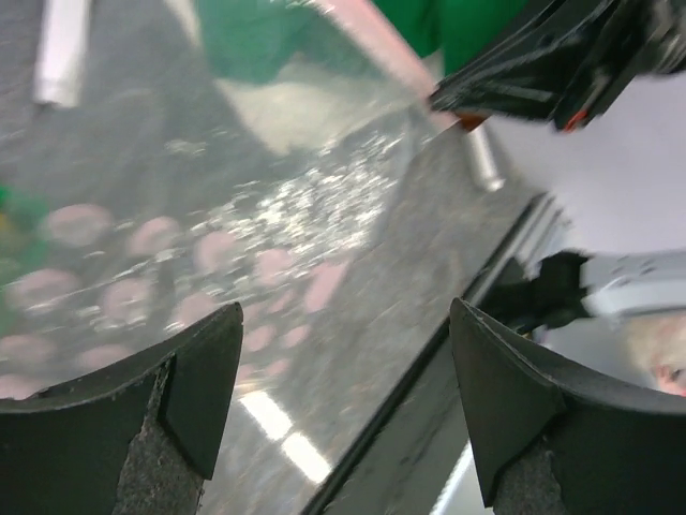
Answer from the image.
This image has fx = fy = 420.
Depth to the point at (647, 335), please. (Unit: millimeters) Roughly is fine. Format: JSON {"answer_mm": 825}
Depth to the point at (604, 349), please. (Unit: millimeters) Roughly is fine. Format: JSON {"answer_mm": 788}
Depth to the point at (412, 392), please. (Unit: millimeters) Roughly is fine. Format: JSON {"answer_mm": 516}
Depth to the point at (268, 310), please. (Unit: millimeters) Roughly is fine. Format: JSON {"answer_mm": 435}
